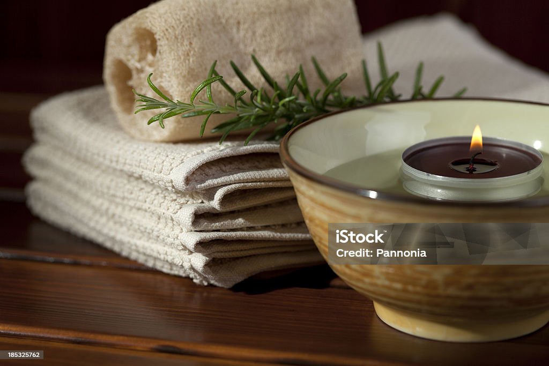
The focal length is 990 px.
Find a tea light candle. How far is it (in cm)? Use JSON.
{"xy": [472, 169], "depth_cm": 27.8}
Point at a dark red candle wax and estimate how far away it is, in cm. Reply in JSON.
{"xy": [460, 150], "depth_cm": 29.7}
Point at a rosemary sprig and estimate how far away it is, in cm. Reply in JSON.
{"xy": [279, 99], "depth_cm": 32.5}
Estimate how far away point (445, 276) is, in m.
0.253
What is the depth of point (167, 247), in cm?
31.0
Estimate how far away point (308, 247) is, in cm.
32.0
